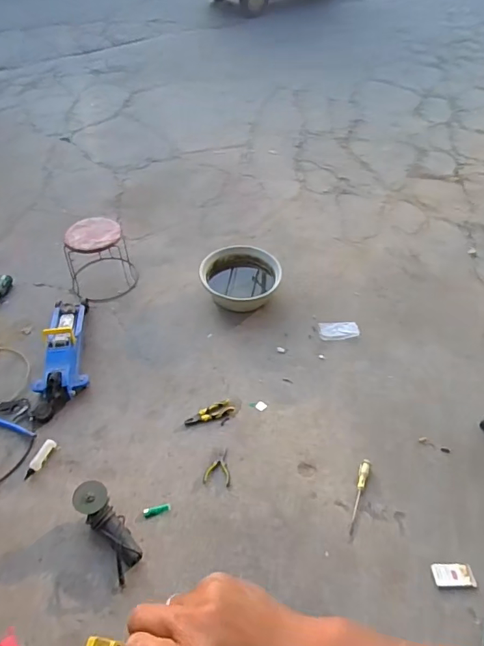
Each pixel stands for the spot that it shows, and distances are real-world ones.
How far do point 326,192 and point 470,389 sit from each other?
1.43 m

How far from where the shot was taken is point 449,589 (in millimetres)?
1311

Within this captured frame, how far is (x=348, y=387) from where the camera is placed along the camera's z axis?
179.5 cm

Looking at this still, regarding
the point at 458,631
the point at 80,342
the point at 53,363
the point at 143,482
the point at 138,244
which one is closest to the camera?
the point at 458,631

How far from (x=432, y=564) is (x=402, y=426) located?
482 mm

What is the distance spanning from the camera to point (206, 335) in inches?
75.48

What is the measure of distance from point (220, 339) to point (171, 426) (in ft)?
1.39

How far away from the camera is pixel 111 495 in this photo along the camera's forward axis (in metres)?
1.45

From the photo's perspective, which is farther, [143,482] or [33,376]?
[33,376]

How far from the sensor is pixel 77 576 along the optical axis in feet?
4.35

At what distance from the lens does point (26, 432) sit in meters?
1.61

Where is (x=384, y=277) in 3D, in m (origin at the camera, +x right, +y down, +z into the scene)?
(0.678, -0.219, 2.181)

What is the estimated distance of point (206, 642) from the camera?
0.26 meters

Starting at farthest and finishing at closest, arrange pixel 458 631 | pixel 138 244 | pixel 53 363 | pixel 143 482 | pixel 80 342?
pixel 138 244 → pixel 80 342 → pixel 53 363 → pixel 143 482 → pixel 458 631

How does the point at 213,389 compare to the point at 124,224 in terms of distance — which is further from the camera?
the point at 124,224

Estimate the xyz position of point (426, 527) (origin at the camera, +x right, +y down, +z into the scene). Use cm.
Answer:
(57.6, 63.9, 142.8)

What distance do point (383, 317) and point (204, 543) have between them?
46.88 inches

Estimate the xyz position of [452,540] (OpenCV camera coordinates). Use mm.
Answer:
(640, 662, 1391)

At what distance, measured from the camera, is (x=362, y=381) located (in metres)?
1.81

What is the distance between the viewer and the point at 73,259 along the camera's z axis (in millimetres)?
2099

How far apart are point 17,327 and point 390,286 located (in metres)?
1.65

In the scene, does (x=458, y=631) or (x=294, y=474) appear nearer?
(x=458, y=631)

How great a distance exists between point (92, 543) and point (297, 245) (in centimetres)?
163.2
